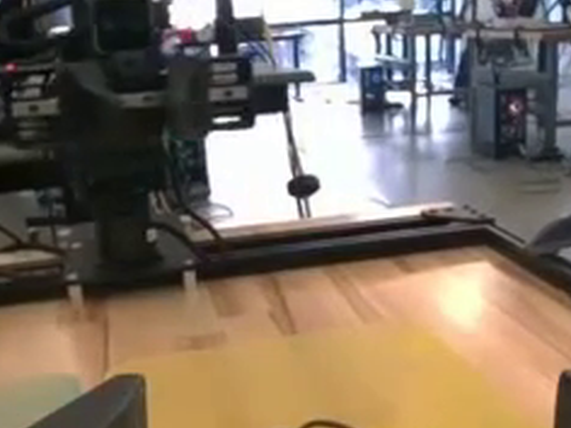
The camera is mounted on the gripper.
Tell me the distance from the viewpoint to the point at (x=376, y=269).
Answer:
The image puts the point at (x=376, y=269) at a depth of 2.5 feet.
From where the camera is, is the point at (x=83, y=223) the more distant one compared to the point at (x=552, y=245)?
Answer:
Yes.
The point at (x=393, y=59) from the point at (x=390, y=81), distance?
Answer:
The estimated distance from the point at (x=390, y=81) to the point at (x=393, y=59) is 0.5 feet.
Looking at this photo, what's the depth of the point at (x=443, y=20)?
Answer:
The distance from the camera to the point at (x=443, y=20) comes out to 16.4 feet.
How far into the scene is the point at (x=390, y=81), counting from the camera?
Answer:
The image puts the point at (x=390, y=81) at a depth of 17.5 feet.
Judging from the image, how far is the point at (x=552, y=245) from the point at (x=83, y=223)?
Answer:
The straight-line distance between the point at (x=552, y=245) and the point at (x=83, y=223) is 1.6 feet.
